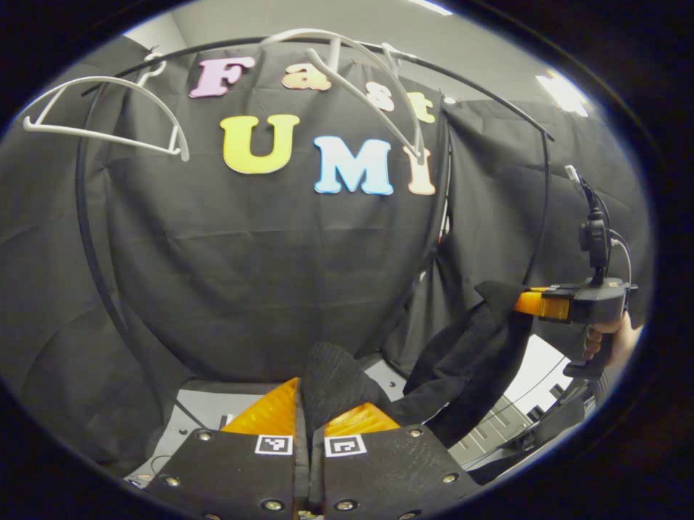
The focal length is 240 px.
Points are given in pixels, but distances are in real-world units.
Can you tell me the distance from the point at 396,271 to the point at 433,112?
1.118 m

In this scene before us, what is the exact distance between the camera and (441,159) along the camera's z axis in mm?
1166

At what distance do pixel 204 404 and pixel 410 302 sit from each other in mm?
1291

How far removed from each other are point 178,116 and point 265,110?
1.272 feet

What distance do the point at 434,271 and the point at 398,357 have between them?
61.2cm

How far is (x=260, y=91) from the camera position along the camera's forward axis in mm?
714

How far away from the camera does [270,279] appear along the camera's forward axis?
0.880 meters

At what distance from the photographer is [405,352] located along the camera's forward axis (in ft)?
4.032

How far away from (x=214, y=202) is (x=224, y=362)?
0.841m

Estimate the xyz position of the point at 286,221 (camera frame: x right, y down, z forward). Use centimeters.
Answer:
(-23.5, -17.5, 87.6)

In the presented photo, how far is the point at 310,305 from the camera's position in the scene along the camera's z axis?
0.969 metres

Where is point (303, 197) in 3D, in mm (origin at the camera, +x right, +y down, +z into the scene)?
(-167, -288, 888)

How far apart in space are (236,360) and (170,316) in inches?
15.73

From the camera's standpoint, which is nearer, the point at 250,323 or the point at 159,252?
the point at 159,252

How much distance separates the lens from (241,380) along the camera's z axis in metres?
0.969

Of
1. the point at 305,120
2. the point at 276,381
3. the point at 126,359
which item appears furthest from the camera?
the point at 276,381

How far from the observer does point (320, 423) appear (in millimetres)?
79

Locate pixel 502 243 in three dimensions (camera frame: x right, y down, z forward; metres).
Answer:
(0.757, -0.092, 0.923)

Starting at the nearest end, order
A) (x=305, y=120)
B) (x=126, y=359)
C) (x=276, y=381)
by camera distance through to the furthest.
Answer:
(x=126, y=359), (x=305, y=120), (x=276, y=381)

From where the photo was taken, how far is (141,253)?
0.623 m

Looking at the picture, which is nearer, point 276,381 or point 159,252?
point 159,252

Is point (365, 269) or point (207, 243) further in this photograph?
point (365, 269)

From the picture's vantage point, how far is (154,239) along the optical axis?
25.21 inches
